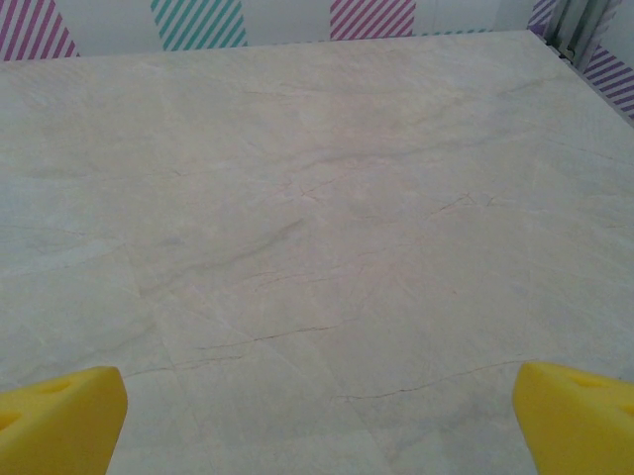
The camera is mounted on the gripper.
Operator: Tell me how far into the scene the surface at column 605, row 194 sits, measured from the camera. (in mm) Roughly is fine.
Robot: 233
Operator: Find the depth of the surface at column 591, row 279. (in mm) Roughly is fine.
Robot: 194
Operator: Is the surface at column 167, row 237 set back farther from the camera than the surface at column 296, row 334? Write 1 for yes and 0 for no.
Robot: 1
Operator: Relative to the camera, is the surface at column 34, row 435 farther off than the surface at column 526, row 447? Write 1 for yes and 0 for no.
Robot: 0
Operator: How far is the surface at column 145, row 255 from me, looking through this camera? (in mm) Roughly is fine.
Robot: 214
